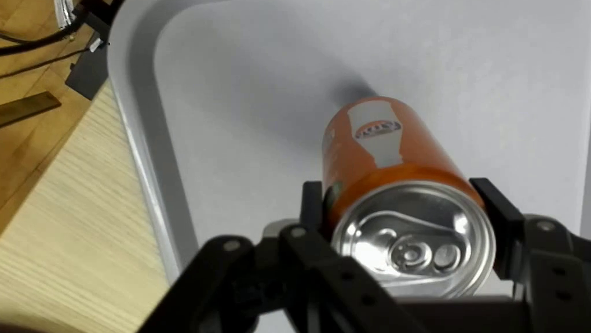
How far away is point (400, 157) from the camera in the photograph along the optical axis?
14.3 centimetres

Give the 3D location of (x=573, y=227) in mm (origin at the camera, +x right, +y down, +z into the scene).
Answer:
(197, 43, 291)

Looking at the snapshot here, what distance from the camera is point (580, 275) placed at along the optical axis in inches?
3.68

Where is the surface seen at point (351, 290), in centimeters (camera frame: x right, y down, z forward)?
(1.2, 2.7, 9.2)

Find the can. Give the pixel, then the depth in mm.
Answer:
(387,133), 163 mm

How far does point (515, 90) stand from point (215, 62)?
185 mm

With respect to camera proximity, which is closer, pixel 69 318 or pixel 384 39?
pixel 384 39

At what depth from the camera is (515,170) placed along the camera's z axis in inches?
10.93

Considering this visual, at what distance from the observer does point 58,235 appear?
292 mm

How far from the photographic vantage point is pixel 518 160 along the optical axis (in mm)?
275

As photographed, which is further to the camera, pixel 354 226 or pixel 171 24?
pixel 171 24

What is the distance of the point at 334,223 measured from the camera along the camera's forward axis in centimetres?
13.5

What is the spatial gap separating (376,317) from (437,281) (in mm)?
63

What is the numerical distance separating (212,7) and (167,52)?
37 mm

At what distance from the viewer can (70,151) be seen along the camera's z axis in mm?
271

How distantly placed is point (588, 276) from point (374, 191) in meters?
0.062

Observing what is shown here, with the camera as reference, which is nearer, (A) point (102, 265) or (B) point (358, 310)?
(B) point (358, 310)

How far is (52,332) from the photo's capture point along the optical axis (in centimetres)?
32.0
